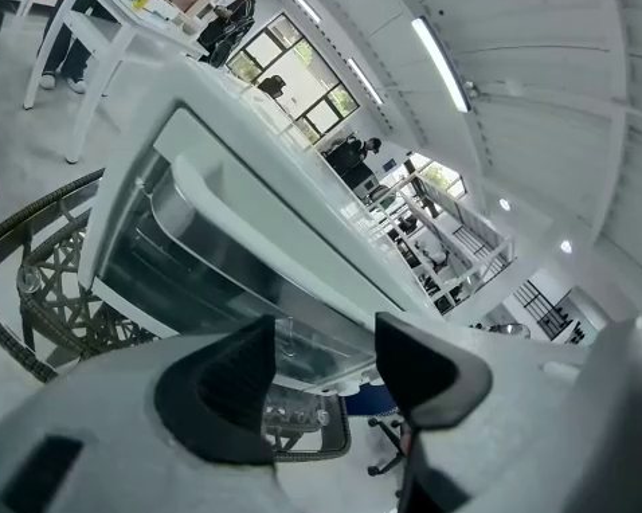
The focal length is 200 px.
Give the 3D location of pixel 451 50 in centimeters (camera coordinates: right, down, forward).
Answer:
(152.9, -226.0, 129.8)

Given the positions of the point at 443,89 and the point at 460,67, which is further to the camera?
the point at 443,89

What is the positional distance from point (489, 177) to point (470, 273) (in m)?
1.943

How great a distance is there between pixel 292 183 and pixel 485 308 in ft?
8.773

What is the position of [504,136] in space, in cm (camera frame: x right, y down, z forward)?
(236.3, -140.5, 172.7)

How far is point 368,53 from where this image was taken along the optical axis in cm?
249.7

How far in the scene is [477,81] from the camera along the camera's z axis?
4.611 ft

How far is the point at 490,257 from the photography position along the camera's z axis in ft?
5.485

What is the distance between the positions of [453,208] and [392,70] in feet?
9.022

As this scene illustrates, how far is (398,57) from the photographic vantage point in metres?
2.145

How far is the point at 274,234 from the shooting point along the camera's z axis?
0.104m

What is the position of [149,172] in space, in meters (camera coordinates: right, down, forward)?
(-0.110, -0.048, 0.099)

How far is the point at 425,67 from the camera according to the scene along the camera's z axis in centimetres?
191.5

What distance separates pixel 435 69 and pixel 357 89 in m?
2.398

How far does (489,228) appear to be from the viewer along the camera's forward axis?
1884 mm

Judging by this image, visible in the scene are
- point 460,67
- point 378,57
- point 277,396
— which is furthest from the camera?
point 378,57

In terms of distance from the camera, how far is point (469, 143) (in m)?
2.258

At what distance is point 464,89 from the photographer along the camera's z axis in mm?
1421

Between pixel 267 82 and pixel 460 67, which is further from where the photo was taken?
pixel 267 82

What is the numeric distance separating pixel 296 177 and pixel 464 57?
9.453 ft

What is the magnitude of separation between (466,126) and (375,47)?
2227mm

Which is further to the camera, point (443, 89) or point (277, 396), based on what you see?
point (443, 89)

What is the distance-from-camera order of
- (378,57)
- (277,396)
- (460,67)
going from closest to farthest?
(277,396) → (460,67) → (378,57)
